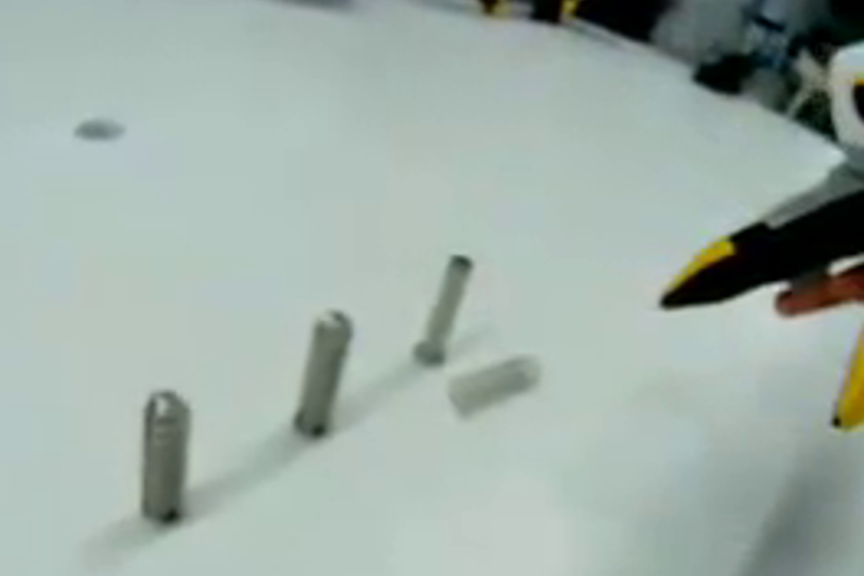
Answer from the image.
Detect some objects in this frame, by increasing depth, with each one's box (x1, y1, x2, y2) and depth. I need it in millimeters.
- silver metal cylinder: [141, 393, 190, 524]; 207 mm
- silver metal cylinder: [295, 311, 353, 439]; 259 mm
- silver metal cylinder: [412, 255, 475, 367]; 341 mm

